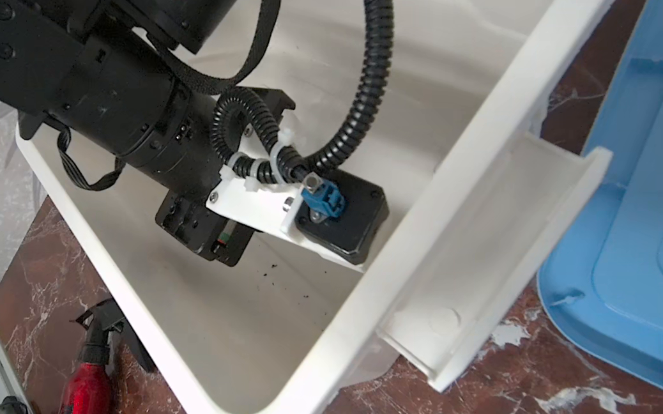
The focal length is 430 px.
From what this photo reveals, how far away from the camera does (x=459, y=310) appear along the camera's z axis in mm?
177

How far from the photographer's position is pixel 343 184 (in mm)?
210

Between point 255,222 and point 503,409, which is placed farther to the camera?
point 503,409

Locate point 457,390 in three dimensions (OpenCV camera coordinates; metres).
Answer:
(0.073, 0.107, 0.308)

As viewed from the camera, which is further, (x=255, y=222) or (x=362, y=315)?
(x=255, y=222)

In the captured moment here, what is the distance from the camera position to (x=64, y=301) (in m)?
0.467

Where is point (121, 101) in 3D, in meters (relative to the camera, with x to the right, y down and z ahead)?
(-0.097, -0.046, 0.182)

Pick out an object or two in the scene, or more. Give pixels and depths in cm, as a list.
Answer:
- white bin [472,213]: 17.7 cm

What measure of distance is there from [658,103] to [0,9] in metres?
0.347

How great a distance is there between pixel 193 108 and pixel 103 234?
3.63 inches

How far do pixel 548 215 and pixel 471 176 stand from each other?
0.033 meters

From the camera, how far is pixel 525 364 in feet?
0.988

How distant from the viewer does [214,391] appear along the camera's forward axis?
178 mm

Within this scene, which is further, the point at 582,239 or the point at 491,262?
the point at 582,239

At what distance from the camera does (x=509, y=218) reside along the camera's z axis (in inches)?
7.07

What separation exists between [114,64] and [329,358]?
0.145 m

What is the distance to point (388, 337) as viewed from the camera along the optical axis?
186 mm

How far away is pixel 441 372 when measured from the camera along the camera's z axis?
0.170 meters
